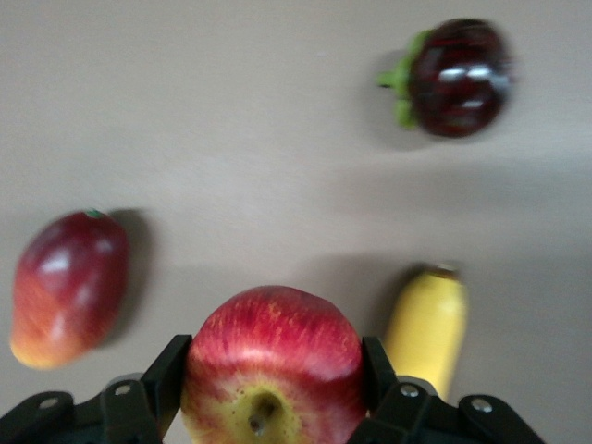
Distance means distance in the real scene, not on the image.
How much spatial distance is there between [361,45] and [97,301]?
0.24 meters

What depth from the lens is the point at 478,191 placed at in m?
0.23

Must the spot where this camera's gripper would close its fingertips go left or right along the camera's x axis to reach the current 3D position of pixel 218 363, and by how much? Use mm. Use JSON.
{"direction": "left", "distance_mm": 18}

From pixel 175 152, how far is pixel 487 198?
0.704ft

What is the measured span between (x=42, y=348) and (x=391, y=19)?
0.31 m

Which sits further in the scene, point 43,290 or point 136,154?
point 136,154

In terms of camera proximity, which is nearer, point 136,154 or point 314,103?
point 314,103

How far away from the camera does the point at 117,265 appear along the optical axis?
23.7cm

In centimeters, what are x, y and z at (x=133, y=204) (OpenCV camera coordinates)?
(-12.3, -1.6, 26.5)

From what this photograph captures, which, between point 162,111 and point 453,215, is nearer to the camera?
point 453,215

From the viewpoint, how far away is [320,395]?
0.396 feet

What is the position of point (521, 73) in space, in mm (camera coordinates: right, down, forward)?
(137, -94, 219)

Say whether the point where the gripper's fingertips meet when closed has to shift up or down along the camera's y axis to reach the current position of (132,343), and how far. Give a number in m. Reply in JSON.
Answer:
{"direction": "down", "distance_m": 0.030}

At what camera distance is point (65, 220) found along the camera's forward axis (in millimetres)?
229

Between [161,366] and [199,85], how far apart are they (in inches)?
7.56

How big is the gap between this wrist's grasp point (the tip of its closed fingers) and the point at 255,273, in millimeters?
99

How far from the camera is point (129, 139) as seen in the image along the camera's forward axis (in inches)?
10.23

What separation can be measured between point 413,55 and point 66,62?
9.59 inches

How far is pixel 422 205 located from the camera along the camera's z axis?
0.24 metres

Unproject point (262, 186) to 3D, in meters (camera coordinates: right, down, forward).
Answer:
(-0.026, -0.028, 0.250)

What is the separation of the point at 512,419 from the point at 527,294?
0.540ft

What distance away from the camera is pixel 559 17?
0.697ft

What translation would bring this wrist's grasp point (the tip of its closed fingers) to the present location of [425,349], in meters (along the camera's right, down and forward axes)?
(0.084, 0.010, 0.044)

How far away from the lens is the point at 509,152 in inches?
8.84

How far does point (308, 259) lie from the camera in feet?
0.82
